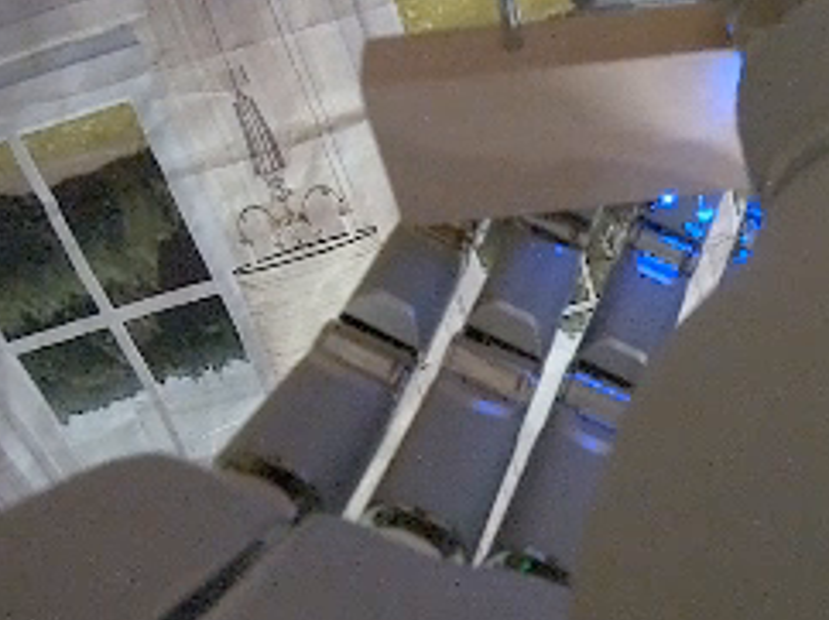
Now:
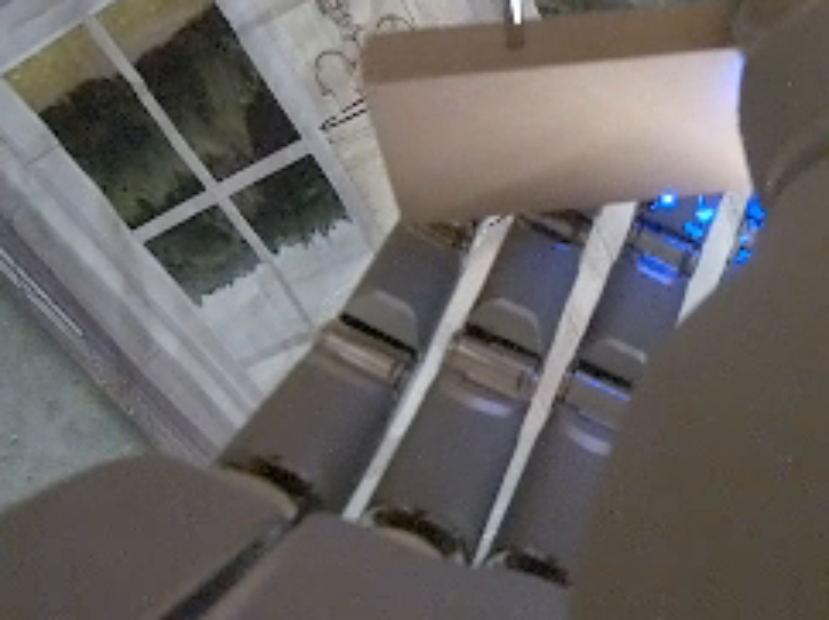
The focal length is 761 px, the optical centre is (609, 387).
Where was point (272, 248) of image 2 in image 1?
[158, 377]
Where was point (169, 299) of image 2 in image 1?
[32, 414]
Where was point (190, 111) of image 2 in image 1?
[100, 238]
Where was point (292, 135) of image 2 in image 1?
[203, 275]
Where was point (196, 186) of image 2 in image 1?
[90, 308]
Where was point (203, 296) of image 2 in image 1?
[71, 415]
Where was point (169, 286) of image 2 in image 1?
[36, 401]
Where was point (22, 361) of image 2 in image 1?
out of view
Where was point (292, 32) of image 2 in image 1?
[223, 185]
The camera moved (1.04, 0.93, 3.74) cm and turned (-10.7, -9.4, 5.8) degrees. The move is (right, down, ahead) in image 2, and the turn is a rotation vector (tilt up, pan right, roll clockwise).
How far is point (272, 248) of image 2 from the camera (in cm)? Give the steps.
In image 1: (158, 377)
Lens distortion: small, but non-square pixels can throw off triangulation
Depth ≈ 59.5 cm
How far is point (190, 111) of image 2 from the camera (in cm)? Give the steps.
In image 1: (100, 238)
Lens distortion: small, but non-square pixels can throw off triangulation
Depth ≈ 53.8 cm
